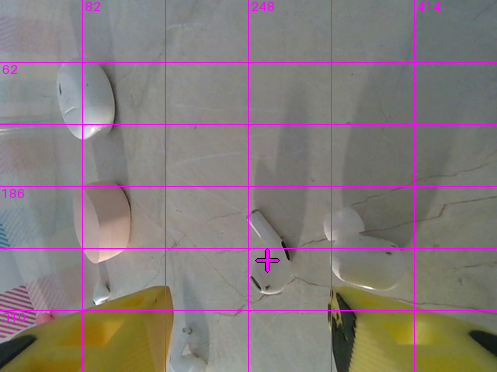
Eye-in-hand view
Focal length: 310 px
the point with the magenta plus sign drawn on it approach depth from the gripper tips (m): 0.027
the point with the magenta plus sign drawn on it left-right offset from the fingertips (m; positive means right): 0.007
